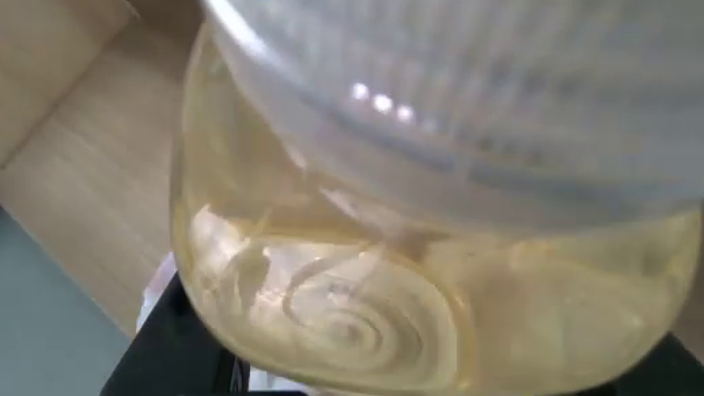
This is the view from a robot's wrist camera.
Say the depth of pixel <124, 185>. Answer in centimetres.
approx. 53.8 centimetres
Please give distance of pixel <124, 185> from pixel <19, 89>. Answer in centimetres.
approx. 21.1 centimetres
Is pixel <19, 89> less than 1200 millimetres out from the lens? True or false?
true
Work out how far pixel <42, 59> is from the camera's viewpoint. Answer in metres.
approx. 0.577 metres
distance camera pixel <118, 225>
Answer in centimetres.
approx. 51.2 centimetres
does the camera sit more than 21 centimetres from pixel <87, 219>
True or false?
true
